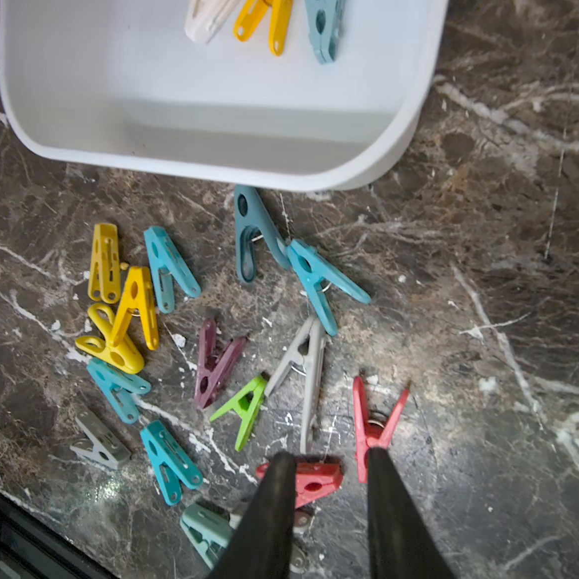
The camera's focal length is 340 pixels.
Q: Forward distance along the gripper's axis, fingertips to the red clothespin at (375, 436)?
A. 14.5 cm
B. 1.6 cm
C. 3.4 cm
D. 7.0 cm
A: D. 7.0 cm
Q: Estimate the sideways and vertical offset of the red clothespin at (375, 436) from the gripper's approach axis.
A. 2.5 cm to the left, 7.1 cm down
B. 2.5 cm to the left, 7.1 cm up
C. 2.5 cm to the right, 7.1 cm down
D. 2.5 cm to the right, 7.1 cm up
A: C. 2.5 cm to the right, 7.1 cm down
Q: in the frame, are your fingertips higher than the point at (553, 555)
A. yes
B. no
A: A. yes
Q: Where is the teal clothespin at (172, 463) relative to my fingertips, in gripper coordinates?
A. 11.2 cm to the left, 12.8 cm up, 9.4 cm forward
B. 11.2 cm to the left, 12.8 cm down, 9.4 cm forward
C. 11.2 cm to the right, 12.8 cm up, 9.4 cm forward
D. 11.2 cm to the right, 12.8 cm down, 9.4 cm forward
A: B. 11.2 cm to the left, 12.8 cm down, 9.4 cm forward
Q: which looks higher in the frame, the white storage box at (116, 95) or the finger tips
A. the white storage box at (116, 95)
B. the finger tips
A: A. the white storage box at (116, 95)
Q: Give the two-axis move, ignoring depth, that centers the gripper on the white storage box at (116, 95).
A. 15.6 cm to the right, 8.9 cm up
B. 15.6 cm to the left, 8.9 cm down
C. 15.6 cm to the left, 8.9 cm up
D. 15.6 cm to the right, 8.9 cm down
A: C. 15.6 cm to the left, 8.9 cm up
